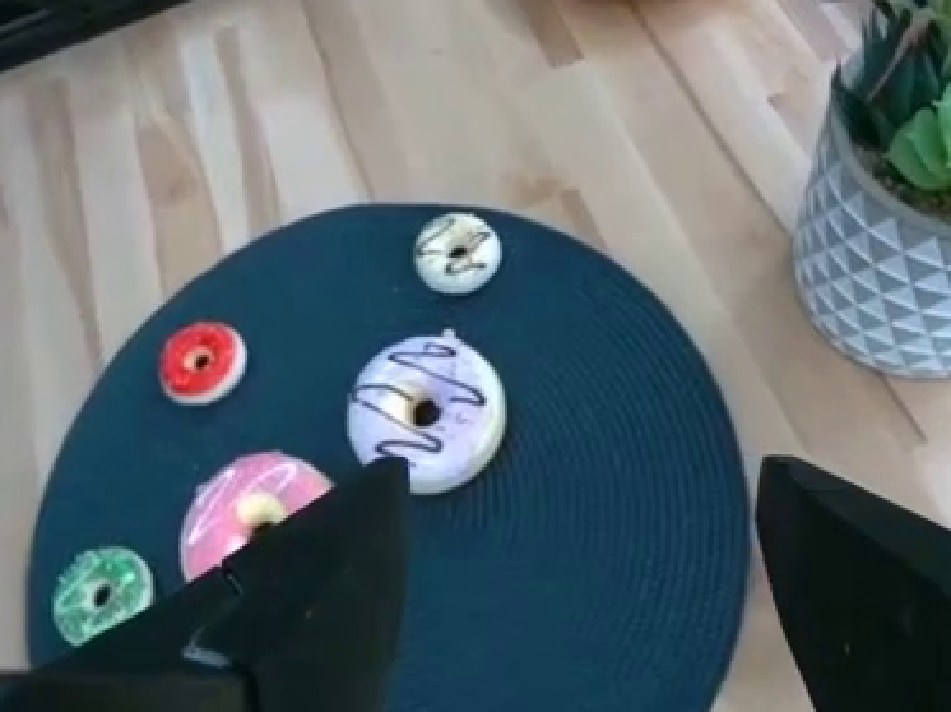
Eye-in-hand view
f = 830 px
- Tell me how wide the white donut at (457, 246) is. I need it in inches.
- 1.9 inches.
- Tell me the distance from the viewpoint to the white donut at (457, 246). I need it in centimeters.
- 47.7 centimeters.
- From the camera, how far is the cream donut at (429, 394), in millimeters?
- 435 millimeters.
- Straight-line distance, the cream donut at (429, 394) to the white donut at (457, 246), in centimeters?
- 9.4 centimeters.
